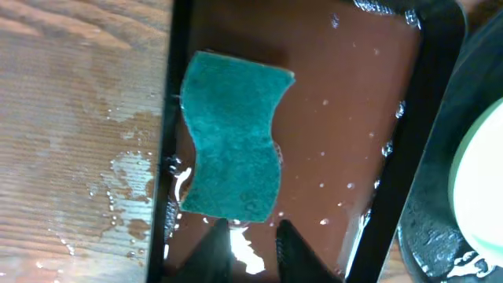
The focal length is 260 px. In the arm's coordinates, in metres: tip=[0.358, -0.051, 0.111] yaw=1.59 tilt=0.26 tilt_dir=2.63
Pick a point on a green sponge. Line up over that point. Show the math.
Green sponge: at (235, 145)
Going straight down, the gripper lands at: (235, 160)
Error right in the image ≈ 0.000 m
Error up in the image ≈ 0.010 m
Image right, in the arm's axes = (cos(yaw), sin(yaw)) = (cos(1.59), sin(1.59)) = (-0.019, 1.000)
Image up, in the arm's axes = (-sin(yaw), cos(yaw)) = (-1.000, -0.019)
Move = error right * image right + error up * image up = 0.000 * (-0.019, 1.000) + 0.010 * (-1.000, -0.019) = (-0.010, 0.000) m
New position = tip + move = (0.358, -0.051) + (-0.010, 0.000) = (0.348, -0.051) m
Distance to move = sqrt((-0.010)^2 + 0.000^2) = 0.010 m
Lined up to begin with (within 0.02 m)? 0.010 < 0.02, so yes
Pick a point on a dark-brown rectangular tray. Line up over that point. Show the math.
Dark-brown rectangular tray: at (338, 118)
Going straight down, the gripper lands at: (235, 160)
Error right in the image ≈ 0.086 m
Error up in the image ≈ 0.026 m
Image right, in the arm's axes = (cos(yaw), sin(yaw)) = (cos(1.59), sin(1.59)) = (-0.019, 1.000)
Image up, in the arm's axes = (-sin(yaw), cos(yaw)) = (-1.000, -0.019)
Move = error right * image right + error up * image up = 0.086 * (-0.019, 1.000) + 0.026 * (-1.000, -0.019) = (-0.028, 0.086) m
New position = tip + move = (0.358, -0.051) + (-0.028, 0.086) = (0.330, 0.035) m
Distance to move = sqrt((-0.028)^2 + 0.086^2) = 0.090 m
Lined up to begin with (within 0.02 m)? 0.090 >= 0.02, so no
